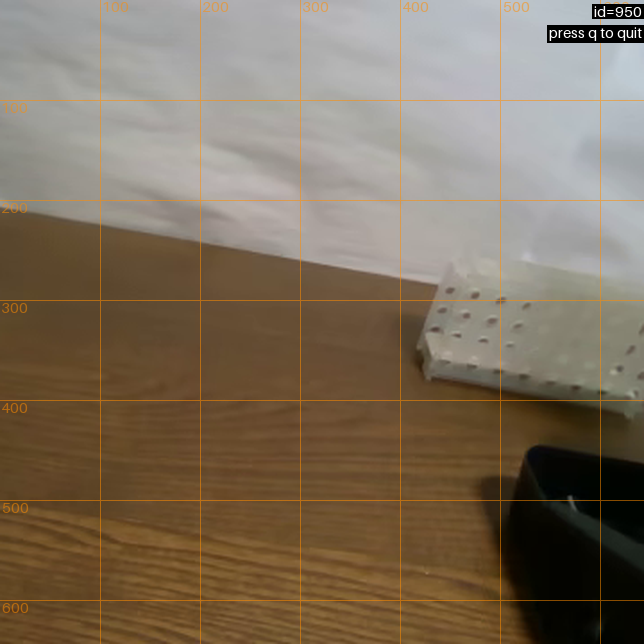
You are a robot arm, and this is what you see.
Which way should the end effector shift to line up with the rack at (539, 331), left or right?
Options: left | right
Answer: right
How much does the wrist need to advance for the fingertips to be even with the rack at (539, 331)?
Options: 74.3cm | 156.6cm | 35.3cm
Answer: 35.3cm
